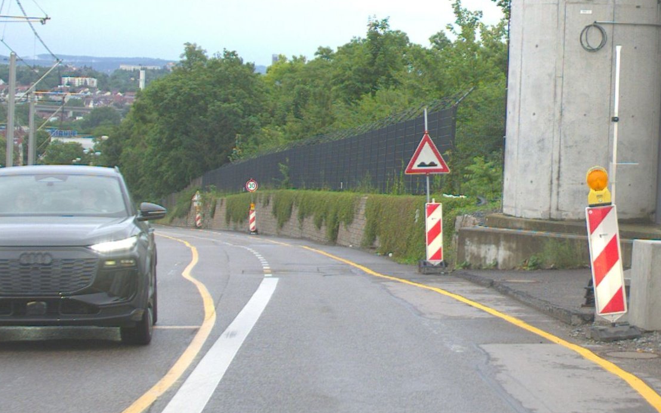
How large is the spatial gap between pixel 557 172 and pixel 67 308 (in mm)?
18721

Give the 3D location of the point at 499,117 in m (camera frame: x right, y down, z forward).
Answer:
(4.29, -2.26, 51.68)

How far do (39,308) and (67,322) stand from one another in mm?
290

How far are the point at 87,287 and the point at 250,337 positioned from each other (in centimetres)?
209

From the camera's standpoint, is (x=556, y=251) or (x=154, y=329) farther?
(x=556, y=251)

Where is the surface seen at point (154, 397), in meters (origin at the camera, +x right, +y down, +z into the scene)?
(-1.20, 1.30, 13.98)

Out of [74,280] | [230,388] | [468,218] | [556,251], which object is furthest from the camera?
[468,218]

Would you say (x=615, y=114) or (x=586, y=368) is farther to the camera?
(x=615, y=114)

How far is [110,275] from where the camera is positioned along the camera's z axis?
1815cm

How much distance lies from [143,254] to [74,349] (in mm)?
1095

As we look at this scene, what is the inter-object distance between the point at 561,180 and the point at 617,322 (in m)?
14.5

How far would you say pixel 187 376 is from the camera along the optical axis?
15510 millimetres

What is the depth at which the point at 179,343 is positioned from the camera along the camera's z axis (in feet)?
61.5

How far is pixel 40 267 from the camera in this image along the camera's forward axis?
18038mm

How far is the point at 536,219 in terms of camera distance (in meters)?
36.0

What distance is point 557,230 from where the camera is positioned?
34.5m

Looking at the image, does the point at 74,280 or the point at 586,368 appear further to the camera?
the point at 74,280

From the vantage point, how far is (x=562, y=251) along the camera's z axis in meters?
34.6

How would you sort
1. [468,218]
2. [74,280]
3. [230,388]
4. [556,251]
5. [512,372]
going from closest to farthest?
[230,388] < [512,372] < [74,280] < [556,251] < [468,218]

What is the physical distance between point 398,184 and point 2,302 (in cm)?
4298

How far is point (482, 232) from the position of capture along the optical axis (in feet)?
119

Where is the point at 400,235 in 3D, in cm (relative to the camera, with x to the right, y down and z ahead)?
(185, 75, 5436)

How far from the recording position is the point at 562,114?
3566 cm
